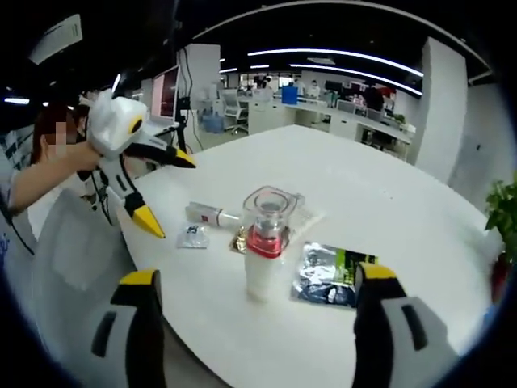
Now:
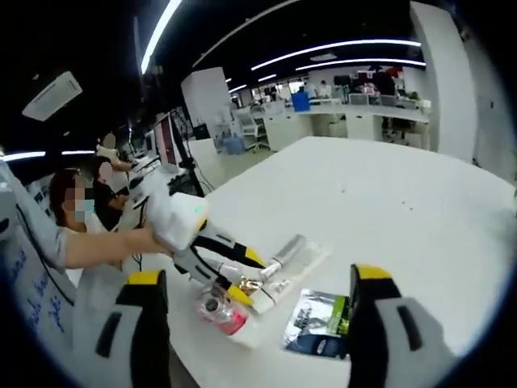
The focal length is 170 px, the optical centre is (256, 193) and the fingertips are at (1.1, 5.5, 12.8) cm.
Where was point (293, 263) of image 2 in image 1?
[297, 215]
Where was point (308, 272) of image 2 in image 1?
[310, 225]
